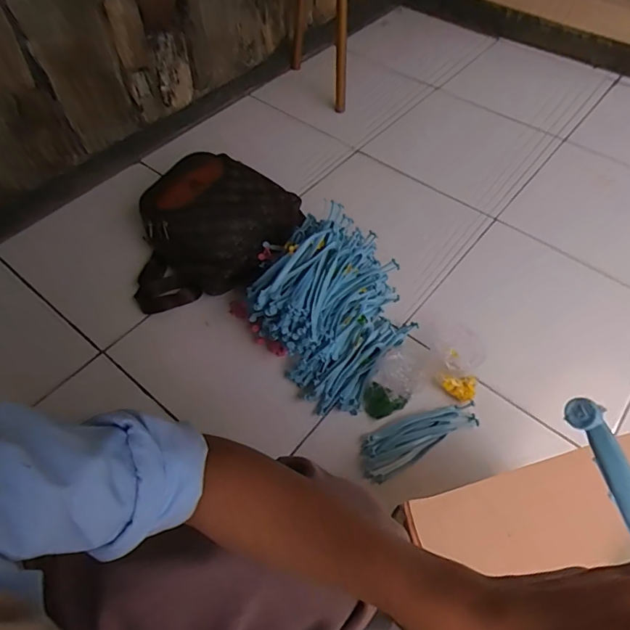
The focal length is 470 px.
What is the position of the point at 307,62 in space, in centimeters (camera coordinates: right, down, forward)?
(-2.2, -72.7, 134.2)

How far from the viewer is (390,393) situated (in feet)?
2.550

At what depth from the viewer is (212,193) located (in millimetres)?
844

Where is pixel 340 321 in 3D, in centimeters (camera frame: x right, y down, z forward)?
(4.4, 1.1, 80.3)

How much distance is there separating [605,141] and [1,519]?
141.8cm

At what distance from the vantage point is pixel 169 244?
859 millimetres

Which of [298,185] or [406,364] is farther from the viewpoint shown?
[298,185]

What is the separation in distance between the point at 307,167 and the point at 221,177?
0.987ft

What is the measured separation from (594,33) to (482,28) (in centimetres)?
31.6

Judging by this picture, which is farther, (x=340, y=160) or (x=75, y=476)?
(x=340, y=160)

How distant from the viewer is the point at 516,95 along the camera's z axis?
129.8cm

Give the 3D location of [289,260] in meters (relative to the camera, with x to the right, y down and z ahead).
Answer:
(-0.041, -0.090, 0.766)

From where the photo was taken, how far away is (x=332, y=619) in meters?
0.317

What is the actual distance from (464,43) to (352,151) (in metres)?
0.621

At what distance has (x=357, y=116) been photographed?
49.07 inches

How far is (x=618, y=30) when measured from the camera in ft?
4.303

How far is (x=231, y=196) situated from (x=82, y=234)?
368 mm

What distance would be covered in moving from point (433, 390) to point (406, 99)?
85.9 centimetres

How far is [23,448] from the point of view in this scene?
0.231 metres

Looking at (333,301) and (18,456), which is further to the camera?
(333,301)

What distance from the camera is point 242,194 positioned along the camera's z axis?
0.860 meters

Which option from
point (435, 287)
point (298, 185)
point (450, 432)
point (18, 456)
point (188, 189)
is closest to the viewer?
point (18, 456)

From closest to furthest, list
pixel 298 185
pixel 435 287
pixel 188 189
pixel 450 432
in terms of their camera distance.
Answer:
pixel 450 432, pixel 188 189, pixel 435 287, pixel 298 185
